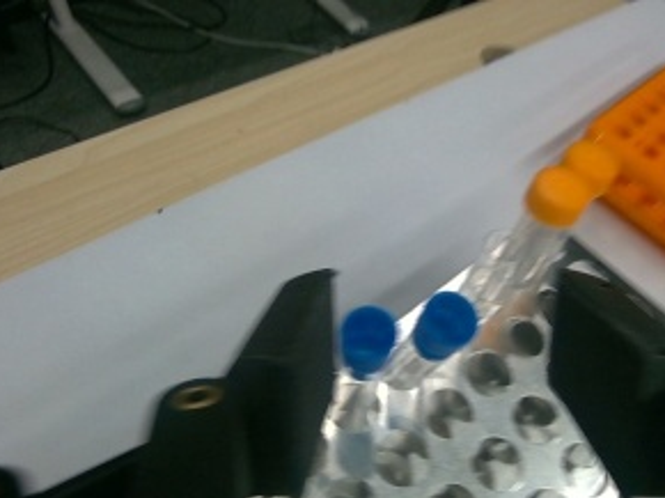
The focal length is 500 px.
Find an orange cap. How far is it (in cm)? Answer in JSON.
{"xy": [562, 193], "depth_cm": 17.2}
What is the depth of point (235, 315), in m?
0.263
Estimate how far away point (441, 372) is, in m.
0.186
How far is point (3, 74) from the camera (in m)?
1.226
